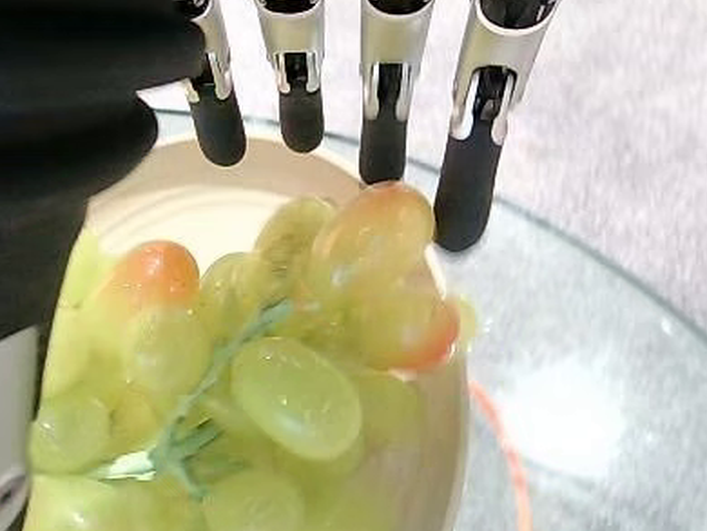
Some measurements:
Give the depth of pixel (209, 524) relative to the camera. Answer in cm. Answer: approx. 12.6cm
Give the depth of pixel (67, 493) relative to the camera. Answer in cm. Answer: approx. 11.7cm
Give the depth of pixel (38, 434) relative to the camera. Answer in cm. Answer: approx. 11.6cm
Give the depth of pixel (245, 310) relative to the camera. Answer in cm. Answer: approx. 13.3cm
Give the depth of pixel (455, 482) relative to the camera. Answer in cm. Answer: approx. 17.3cm
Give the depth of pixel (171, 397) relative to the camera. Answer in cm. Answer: approx. 12.6cm
